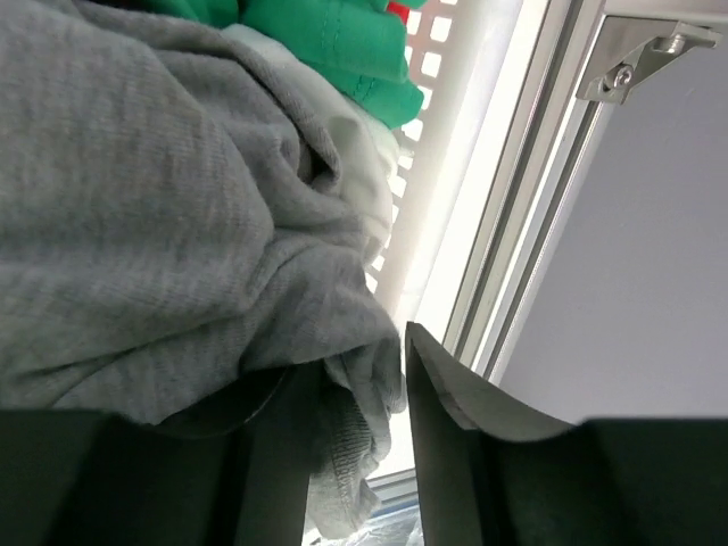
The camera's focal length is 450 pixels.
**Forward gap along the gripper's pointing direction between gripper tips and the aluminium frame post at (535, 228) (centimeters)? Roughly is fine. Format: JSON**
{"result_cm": 14}

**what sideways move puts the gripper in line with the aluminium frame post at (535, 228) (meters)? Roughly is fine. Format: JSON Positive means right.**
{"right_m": 0.12}

